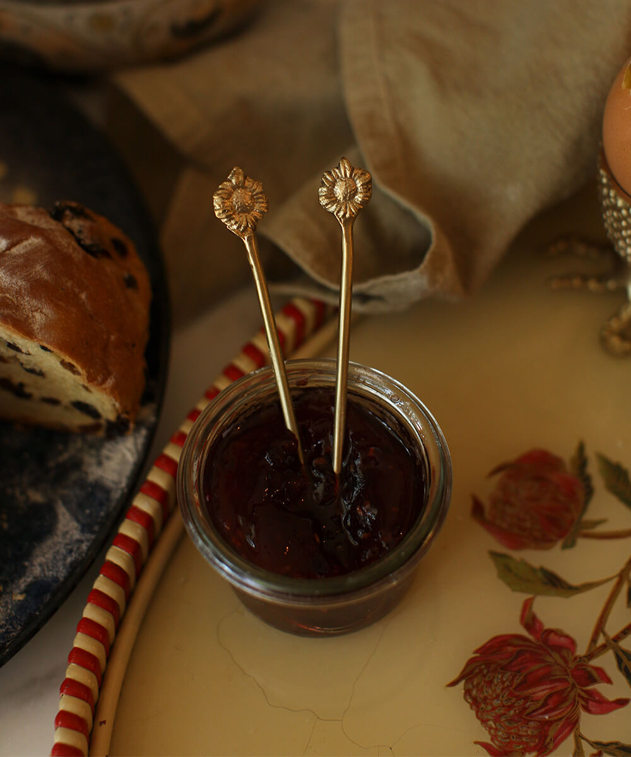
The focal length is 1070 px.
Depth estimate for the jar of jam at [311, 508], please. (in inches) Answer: 13.5 in
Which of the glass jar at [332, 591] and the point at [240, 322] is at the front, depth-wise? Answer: the glass jar at [332, 591]
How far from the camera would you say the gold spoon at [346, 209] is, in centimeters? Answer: 32.7 cm
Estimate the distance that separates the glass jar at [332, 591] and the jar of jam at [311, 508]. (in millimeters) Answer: 34 mm
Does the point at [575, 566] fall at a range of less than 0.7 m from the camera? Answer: yes
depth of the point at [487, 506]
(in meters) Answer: 0.388 m
